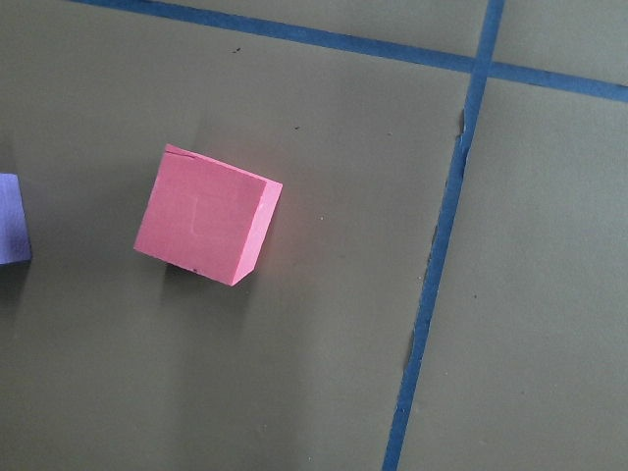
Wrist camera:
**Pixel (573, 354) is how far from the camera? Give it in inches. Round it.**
Roughly 12 in

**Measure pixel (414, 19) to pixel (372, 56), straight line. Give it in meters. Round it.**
Roughly 0.04 m

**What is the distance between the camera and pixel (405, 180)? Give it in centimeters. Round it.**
Roughly 30 cm

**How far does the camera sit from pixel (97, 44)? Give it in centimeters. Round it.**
Roughly 31 cm

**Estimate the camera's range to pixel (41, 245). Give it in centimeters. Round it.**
Roughly 32 cm

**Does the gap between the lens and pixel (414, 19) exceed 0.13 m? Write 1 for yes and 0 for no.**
1

